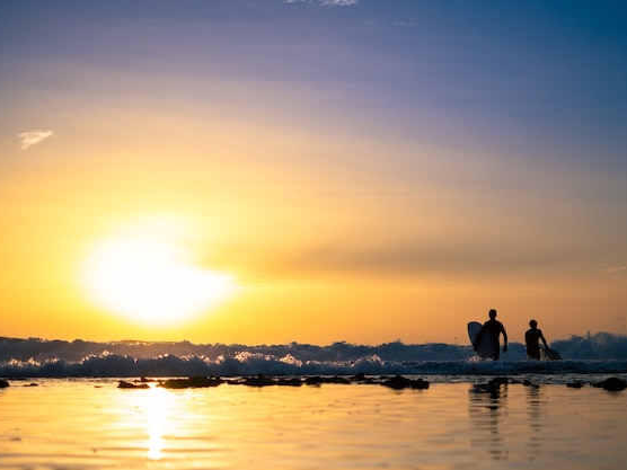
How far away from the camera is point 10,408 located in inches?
779

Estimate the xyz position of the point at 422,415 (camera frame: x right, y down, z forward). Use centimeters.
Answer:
(214, 355, 1750)

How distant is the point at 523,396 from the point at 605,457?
36.9 feet

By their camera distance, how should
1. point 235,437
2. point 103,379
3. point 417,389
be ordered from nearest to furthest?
point 235,437
point 417,389
point 103,379

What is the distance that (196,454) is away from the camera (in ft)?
39.2

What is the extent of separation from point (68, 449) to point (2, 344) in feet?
184

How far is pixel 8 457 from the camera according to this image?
1184 cm

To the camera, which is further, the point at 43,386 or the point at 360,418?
the point at 43,386

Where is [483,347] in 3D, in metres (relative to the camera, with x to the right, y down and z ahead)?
(7.81, 5.19, 40.94)

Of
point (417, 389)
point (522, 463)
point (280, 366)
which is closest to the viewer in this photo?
point (522, 463)

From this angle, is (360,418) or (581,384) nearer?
(360,418)

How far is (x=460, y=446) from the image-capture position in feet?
41.2

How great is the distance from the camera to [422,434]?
14.1 meters

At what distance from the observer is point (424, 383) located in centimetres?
2673

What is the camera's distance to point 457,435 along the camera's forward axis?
1389 cm

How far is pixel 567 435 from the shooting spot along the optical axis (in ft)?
45.7

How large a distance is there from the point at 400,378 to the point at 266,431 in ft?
43.2

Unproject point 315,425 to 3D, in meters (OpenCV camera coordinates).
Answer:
(0.03, 3.38, 15.80)

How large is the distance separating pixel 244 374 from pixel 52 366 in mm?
8550

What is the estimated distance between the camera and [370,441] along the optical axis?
13431 millimetres

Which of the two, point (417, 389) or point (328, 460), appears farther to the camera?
point (417, 389)

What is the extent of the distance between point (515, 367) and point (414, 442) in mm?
29722

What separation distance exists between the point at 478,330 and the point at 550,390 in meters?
18.6
